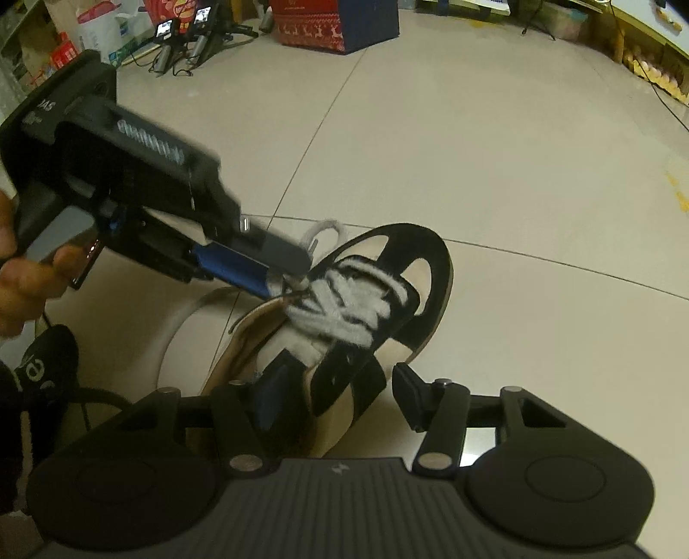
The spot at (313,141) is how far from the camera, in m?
0.382
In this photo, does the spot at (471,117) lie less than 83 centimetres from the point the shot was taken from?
yes
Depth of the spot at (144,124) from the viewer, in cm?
9.7
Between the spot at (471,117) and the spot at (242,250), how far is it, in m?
0.396
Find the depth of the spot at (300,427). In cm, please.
14.0
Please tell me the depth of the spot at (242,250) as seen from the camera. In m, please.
0.154
